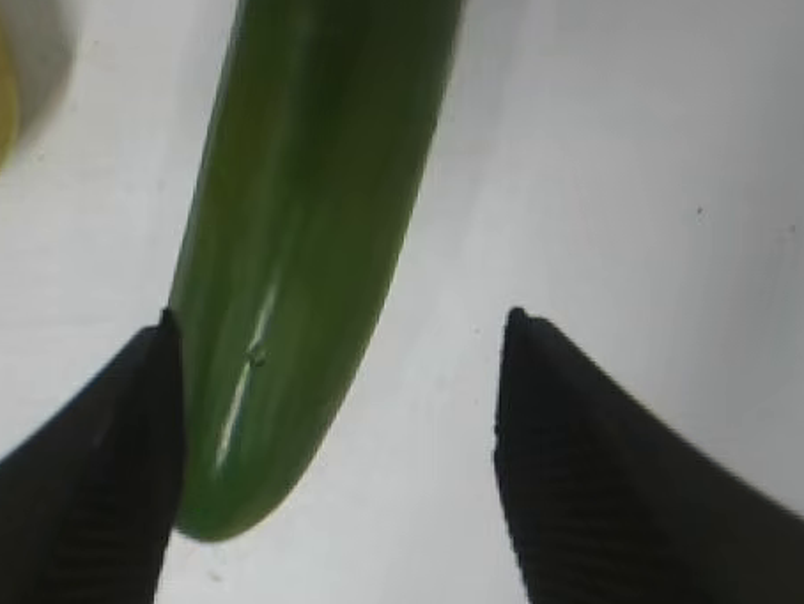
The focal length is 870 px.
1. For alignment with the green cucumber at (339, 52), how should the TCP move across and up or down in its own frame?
Right 2mm, up 27mm.
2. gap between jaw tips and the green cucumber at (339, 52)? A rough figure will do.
~74mm.
